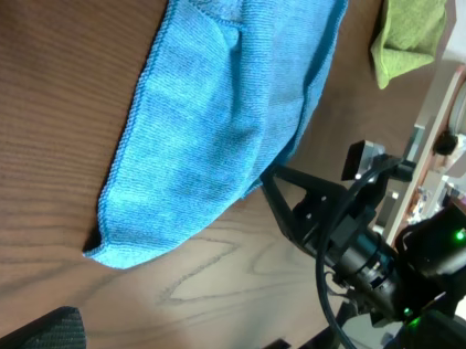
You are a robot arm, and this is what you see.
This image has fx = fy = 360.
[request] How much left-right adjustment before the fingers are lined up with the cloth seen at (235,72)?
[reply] Close to 0.006 m to the left.
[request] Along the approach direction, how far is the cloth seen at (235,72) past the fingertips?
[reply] 0.217 m in the pointing direction.
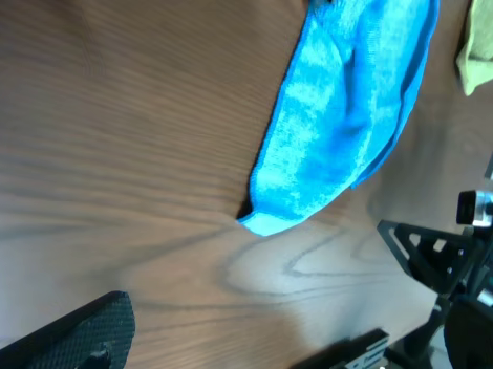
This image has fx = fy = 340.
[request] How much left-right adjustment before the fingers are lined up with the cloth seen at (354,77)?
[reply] Close to 0.065 m to the right.
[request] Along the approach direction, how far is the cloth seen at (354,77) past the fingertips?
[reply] 0.265 m in the pointing direction.
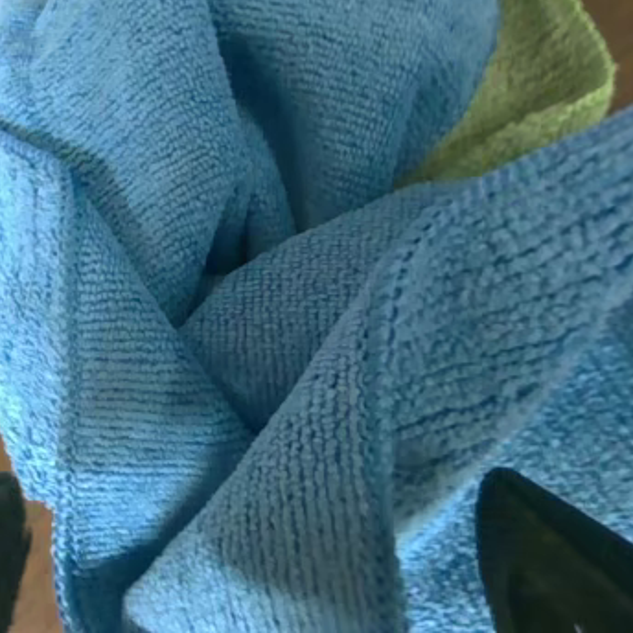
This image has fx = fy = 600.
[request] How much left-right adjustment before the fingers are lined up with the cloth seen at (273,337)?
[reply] Close to 0.006 m to the right.
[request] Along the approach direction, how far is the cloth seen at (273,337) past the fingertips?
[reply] 0.028 m in the pointing direction.
